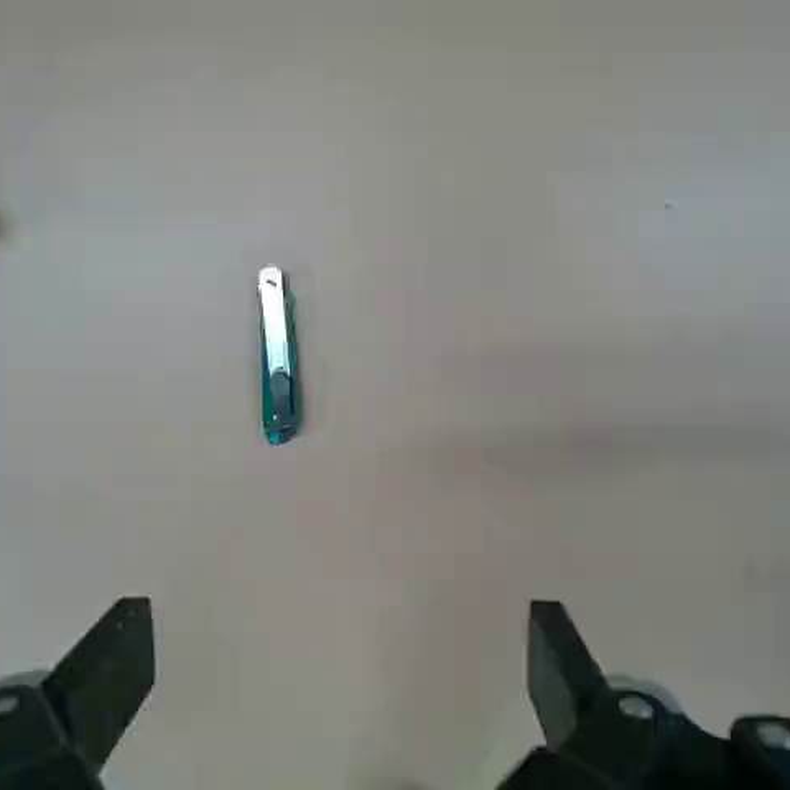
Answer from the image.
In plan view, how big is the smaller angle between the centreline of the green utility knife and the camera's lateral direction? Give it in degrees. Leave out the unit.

90

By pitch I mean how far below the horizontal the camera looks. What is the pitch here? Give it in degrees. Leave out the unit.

82

